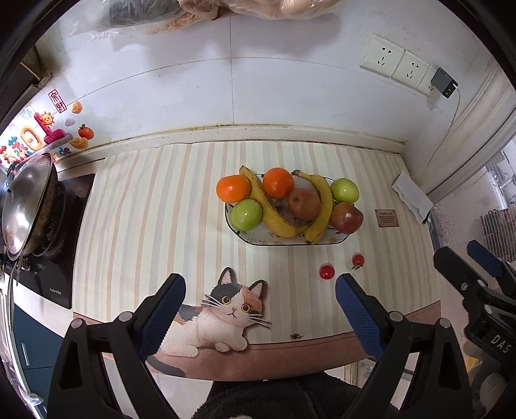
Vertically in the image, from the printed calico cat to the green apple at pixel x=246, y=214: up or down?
up
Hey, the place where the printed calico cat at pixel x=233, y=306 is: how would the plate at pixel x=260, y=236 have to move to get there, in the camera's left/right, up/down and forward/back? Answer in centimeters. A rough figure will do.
left by 5, then down by 13, then back by 4
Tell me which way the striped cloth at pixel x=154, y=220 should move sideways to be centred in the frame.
right
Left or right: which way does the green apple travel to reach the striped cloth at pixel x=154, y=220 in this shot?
left
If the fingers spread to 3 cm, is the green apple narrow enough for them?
No
